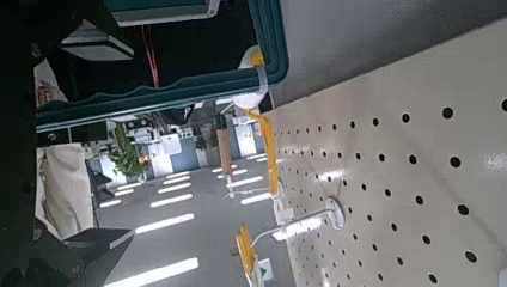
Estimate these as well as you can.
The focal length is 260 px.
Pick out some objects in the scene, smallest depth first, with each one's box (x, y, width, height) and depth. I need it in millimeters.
white pegboard: [269, 20, 238, 267]; 174 mm
metal pegboard hook: [231, 196, 115, 60]; 286 mm
yellow handled tool: [236, 222, 19, 53]; 424 mm

